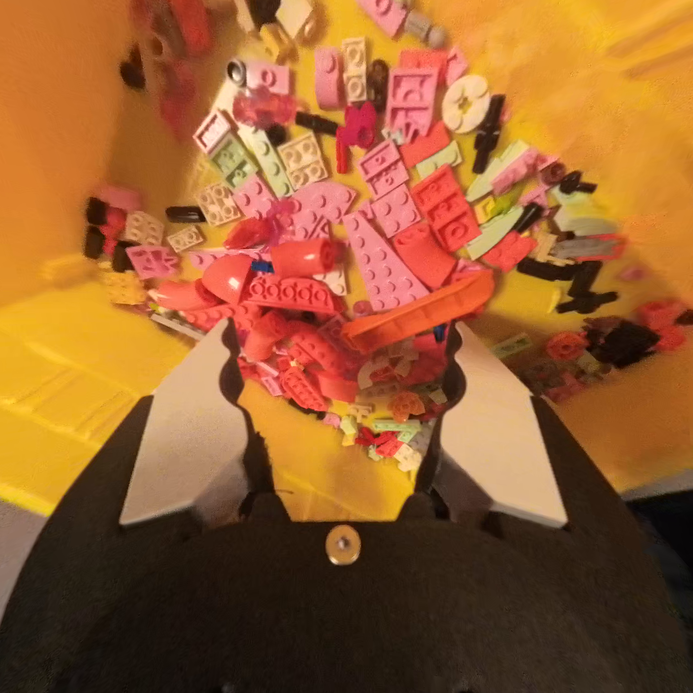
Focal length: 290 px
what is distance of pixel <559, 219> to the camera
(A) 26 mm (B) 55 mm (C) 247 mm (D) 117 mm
(D) 117 mm
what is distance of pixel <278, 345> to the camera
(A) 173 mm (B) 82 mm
(A) 173 mm
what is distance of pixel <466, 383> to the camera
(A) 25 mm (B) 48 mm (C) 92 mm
(C) 92 mm
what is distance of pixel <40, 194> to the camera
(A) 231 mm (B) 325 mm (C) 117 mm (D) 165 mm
(C) 117 mm
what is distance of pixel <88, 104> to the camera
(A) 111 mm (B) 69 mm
(A) 111 mm
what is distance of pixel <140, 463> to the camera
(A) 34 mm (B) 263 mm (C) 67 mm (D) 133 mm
(C) 67 mm
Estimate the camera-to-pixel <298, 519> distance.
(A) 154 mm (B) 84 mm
(A) 154 mm
